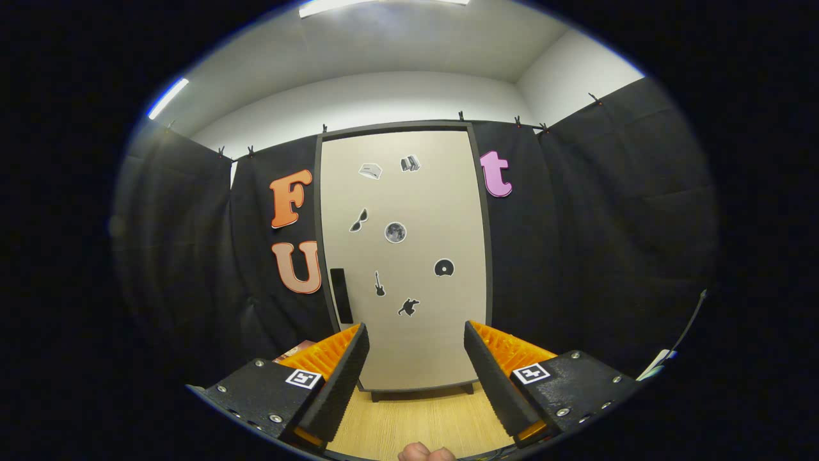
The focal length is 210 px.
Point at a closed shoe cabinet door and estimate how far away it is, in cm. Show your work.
Position in the image: (403, 255)
Edges: (325, 265), (491, 252)
Span in the image = √((491 − 325)² + (265 − 252)²) = 167 px
Physical span ≈ 38.1 cm
Depth = focal length × physical span / span in the image = 210 × 38.1 / 167 = 47.9 cm
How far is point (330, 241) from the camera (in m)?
0.446
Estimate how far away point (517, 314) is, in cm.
102.9
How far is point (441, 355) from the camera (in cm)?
46.5
